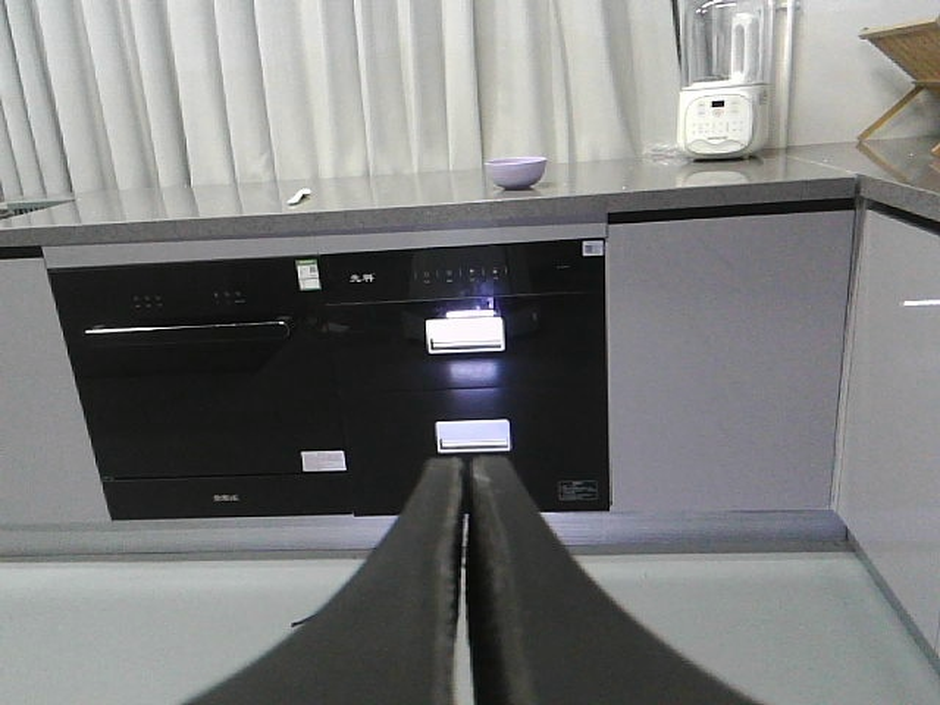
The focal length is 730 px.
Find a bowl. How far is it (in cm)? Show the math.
Position in the image: (514, 172)
Opposite edges: (488, 175), (544, 171)
Apparent span = sqrt((544 - 488)^2 + (175 - 171)^2) = 56 px
Real span: about 11.6 cm
Distance from the camera = focal length * real span / apparent span = 730 * 11.6 / 56 = 151.2 cm
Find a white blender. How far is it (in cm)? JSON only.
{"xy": [707, 131], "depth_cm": 168.6}
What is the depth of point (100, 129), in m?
2.113
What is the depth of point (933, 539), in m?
1.174
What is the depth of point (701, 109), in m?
1.675
